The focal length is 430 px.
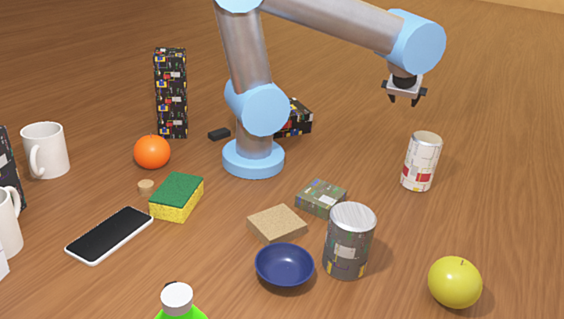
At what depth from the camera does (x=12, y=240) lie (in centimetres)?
68.5

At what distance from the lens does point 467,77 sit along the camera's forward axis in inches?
65.07

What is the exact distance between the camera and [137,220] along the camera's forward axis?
77.8 cm

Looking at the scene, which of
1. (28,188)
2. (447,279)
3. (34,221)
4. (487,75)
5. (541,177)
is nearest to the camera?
(447,279)

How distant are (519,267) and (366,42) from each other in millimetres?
498

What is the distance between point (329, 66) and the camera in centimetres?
162.2

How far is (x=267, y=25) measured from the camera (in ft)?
6.815

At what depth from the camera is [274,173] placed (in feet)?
3.096

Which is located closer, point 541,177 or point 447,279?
point 447,279

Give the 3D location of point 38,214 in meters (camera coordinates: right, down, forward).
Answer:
(-0.437, 0.099, 0.784)

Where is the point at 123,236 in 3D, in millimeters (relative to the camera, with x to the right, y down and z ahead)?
(-269, 131, 742)

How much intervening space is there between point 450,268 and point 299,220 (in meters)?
0.268

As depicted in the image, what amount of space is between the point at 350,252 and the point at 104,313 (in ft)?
1.208

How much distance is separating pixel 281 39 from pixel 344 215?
1363mm

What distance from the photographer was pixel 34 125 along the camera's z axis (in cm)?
87.9

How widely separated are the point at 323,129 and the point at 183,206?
51.4 centimetres

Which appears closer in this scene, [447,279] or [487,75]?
[447,279]

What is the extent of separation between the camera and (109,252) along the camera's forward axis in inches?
27.98

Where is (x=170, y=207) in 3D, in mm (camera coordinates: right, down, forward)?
(-200, 86, 778)

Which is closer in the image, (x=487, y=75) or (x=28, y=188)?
(x=28, y=188)

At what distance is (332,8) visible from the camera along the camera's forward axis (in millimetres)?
787

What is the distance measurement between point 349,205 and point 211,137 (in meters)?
0.478

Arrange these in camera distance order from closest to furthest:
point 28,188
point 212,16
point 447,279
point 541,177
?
point 447,279
point 28,188
point 541,177
point 212,16
